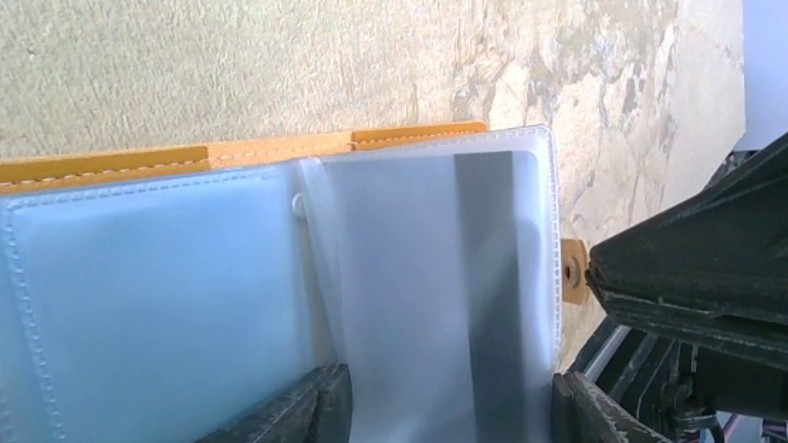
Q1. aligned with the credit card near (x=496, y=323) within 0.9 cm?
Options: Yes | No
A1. No

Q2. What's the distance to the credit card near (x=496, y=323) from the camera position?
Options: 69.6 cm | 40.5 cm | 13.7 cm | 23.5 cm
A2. 13.7 cm

